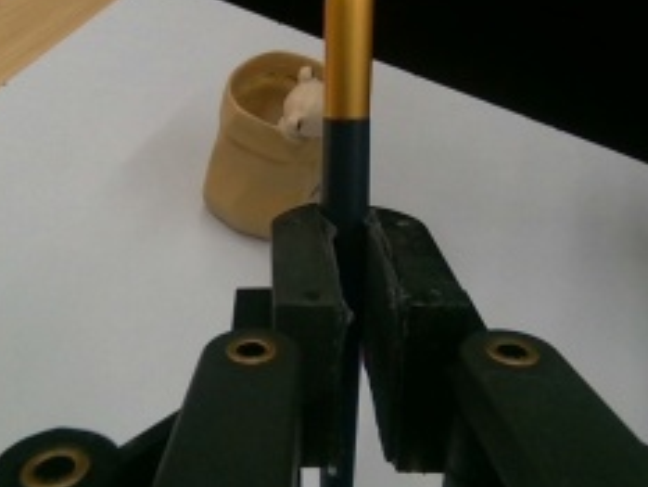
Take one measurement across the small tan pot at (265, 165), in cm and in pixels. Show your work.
Physical size ≈ 10.9 cm
Edges: (251, 235), (289, 53)
Apparent size = √((289 − 251)² + (235 − 53)²) = 186 px
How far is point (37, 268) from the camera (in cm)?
31.7
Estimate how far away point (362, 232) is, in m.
0.101
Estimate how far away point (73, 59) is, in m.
0.435
